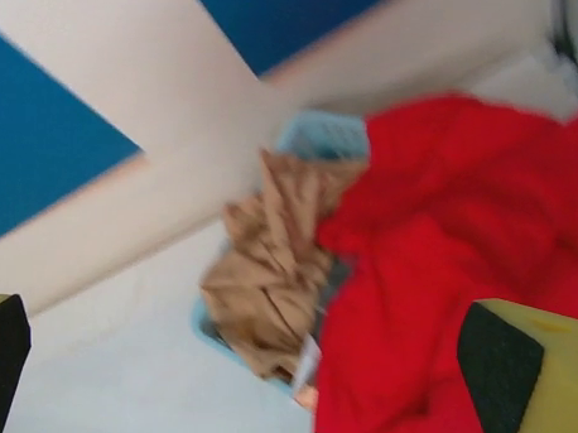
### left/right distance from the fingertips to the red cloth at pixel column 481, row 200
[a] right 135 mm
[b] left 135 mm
[a] right 135 mm

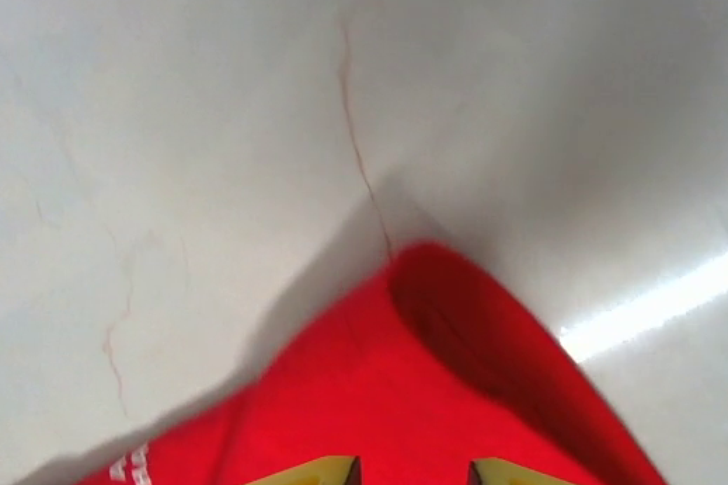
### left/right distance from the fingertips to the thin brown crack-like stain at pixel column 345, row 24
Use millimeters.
left 13 mm

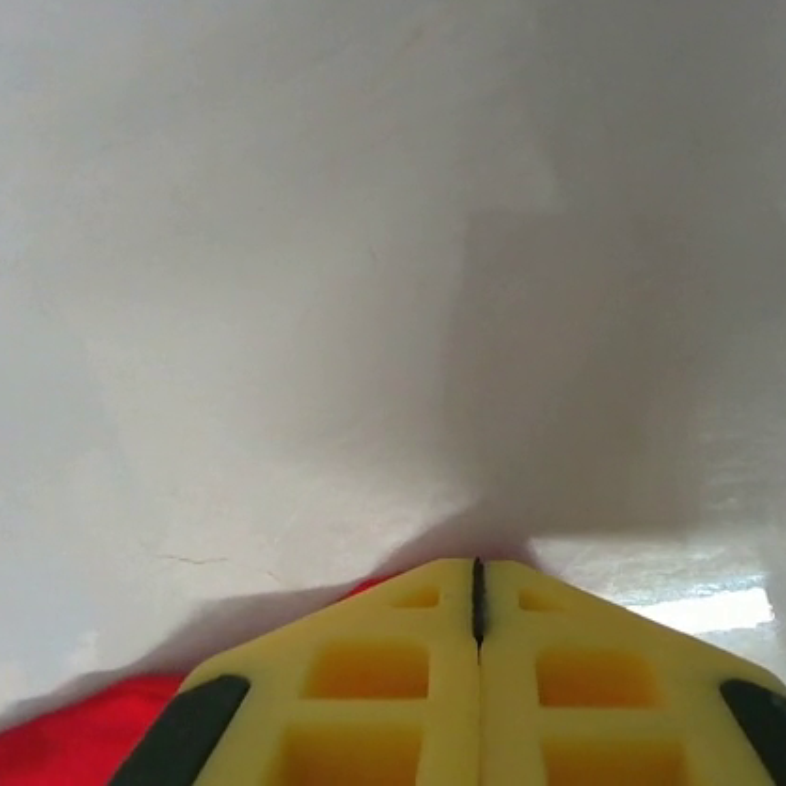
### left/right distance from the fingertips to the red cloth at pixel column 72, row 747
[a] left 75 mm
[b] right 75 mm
[a] left 75 mm

